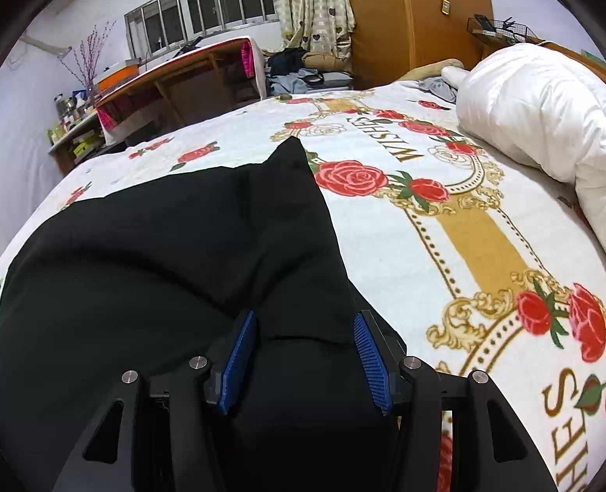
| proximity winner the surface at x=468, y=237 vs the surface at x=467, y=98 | the surface at x=468, y=237 |
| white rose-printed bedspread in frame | yes |
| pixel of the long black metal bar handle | no long black metal bar handle visible |
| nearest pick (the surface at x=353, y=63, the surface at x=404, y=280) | the surface at x=404, y=280 |
